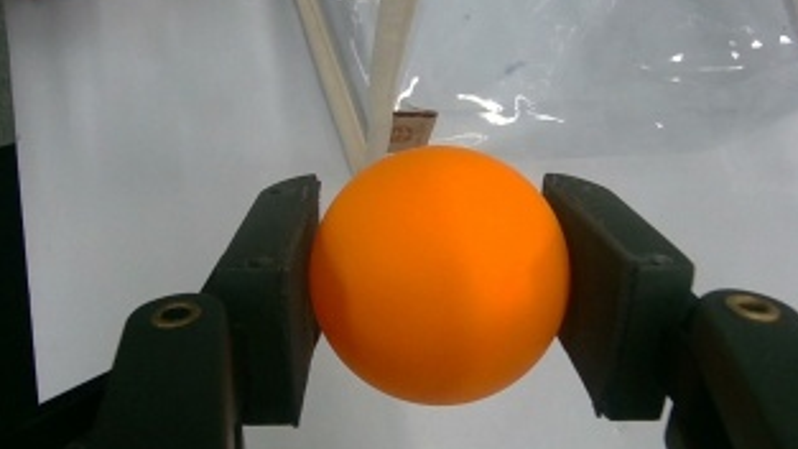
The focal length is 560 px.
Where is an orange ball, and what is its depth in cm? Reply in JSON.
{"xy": [439, 256], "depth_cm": 8.4}
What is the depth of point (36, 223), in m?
0.27
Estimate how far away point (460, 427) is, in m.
0.24
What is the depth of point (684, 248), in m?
0.25
